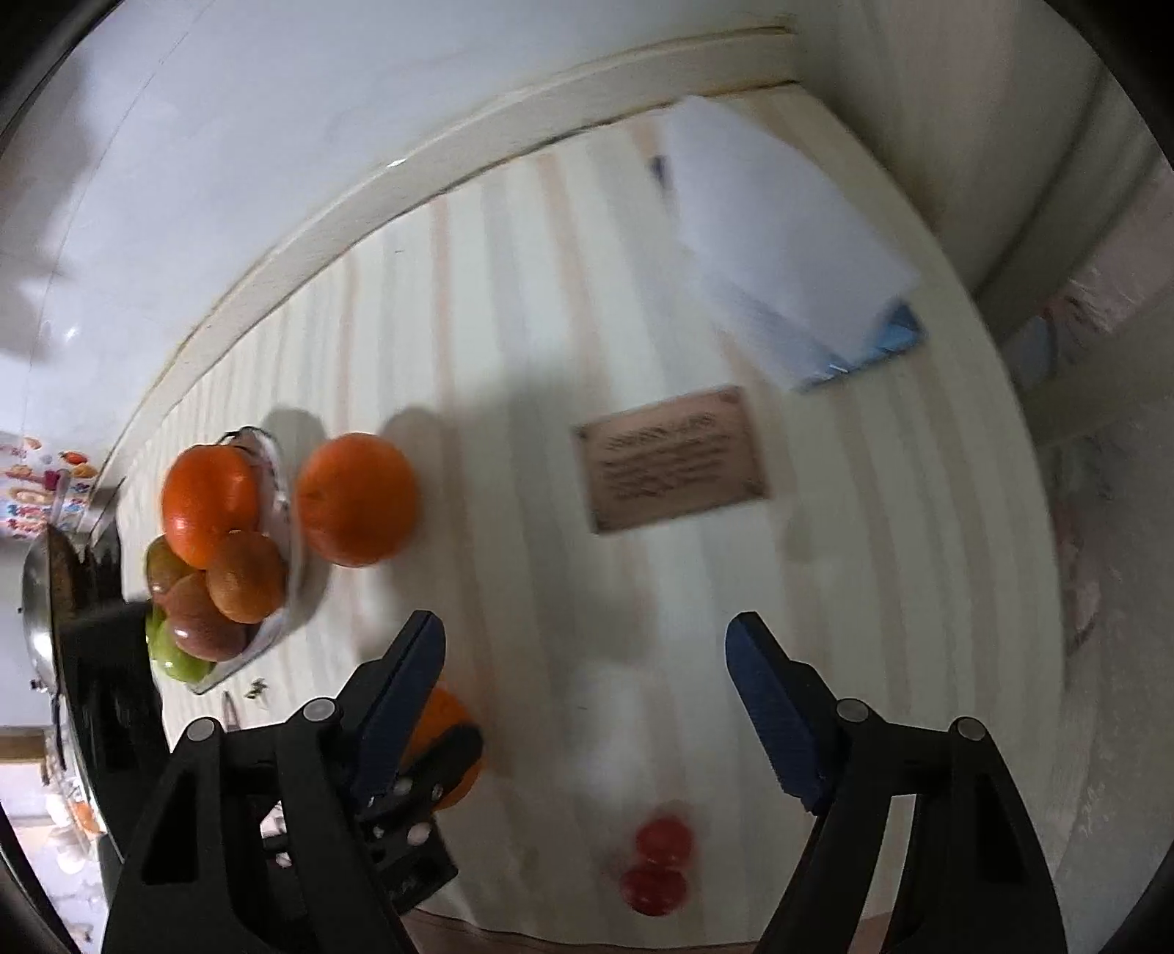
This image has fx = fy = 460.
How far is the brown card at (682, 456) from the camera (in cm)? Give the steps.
Physical size: about 7.3 cm
Opposite edges: (585, 480), (757, 439)
Size in the image = sqrt((757 - 585)^2 + (480 - 439)^2) = 177 px
Distance = focal length * physical size / size in the image = 460 * 7.3 / 177 = 19.0 cm
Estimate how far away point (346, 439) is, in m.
0.187
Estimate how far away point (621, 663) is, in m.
0.178
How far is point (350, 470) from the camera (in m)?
0.178
